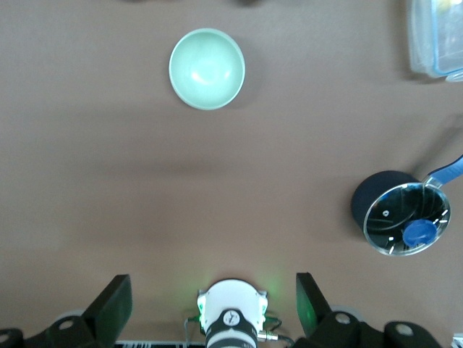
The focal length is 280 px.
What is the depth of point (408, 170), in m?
0.618
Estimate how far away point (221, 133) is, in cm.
59.6
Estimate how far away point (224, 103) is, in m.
0.539
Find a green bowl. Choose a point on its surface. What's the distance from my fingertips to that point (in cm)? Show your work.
Where the fingertips would meet: pixel (214, 277), depth ≈ 16.4 cm
Green bowl: pixel (206, 64), depth ≈ 53.8 cm
Forward = object depth − fingertip depth = 53.8 − 16.4 = 37.4 cm
Right of the fingertips ≈ -4.1 cm
Down from the fingertips ≈ -27.2 cm
Total distance = √(forward² + right² + down²) = √(37.4² + (-4.1)² + (-27.2)²) = 46.4 cm
